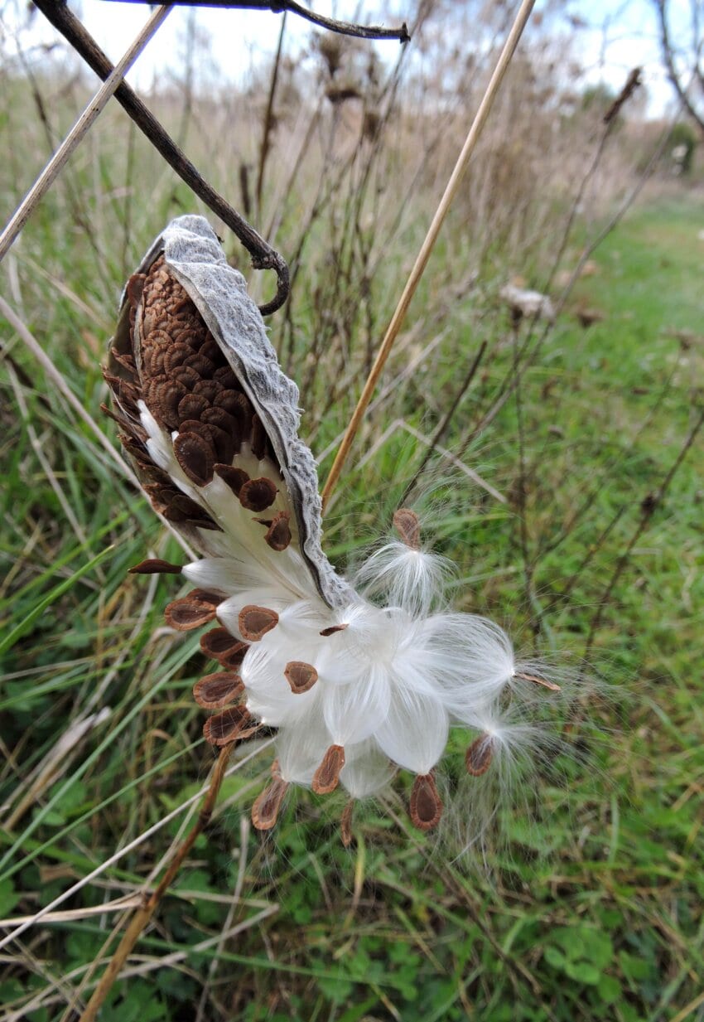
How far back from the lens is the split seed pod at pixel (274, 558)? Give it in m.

approx. 0.156 m

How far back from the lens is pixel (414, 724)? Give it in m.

approx. 0.162 m

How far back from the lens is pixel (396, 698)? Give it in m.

approx. 0.164 m

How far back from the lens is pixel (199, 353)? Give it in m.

approx. 0.129 m

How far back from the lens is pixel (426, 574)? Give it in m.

approx. 0.185 m

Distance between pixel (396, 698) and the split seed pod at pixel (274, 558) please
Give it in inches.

approx. 1.4 in

